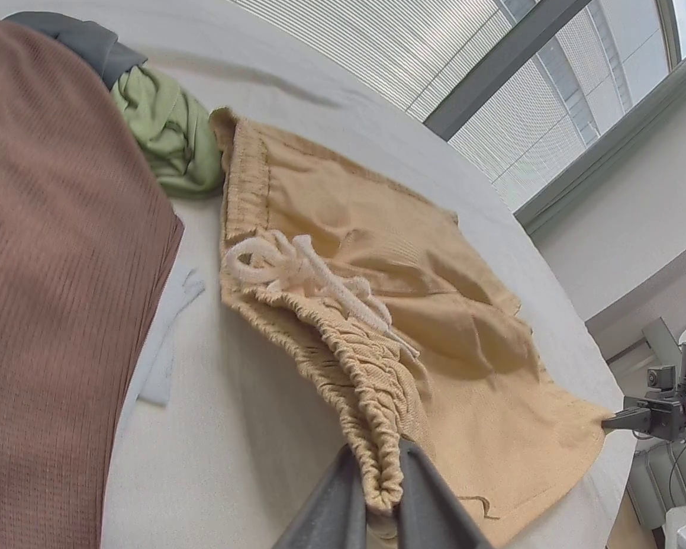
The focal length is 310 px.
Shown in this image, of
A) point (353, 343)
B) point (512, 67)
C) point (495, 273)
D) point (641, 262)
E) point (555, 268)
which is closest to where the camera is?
point (353, 343)

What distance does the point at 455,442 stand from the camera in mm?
206

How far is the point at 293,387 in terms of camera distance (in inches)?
7.20

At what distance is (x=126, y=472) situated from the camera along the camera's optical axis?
0.105 metres

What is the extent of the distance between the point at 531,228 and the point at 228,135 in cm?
213.7

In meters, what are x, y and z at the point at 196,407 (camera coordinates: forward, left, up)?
(0.143, 0.076, -0.067)

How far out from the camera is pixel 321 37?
38.91 inches

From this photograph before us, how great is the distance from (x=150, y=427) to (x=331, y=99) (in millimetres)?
627

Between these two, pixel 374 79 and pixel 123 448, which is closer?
pixel 123 448

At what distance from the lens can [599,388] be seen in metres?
0.589

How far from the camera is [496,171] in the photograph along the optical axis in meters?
1.630

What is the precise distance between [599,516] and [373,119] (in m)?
0.897

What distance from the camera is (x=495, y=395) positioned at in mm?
280

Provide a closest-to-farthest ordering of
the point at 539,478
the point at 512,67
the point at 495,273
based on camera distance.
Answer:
the point at 539,478 < the point at 495,273 < the point at 512,67

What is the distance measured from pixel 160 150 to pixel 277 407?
0.637 ft

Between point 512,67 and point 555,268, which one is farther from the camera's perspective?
point 555,268

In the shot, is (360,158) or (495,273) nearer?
(360,158)

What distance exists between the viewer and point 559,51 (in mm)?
1076

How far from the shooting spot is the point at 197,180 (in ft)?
0.712

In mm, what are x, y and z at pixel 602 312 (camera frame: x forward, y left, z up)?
(1555, -1668, -240)

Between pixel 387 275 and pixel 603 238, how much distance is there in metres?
2.081

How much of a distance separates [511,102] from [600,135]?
822 mm

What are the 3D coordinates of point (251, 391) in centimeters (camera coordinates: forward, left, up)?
(16.6, 5.3, -6.6)
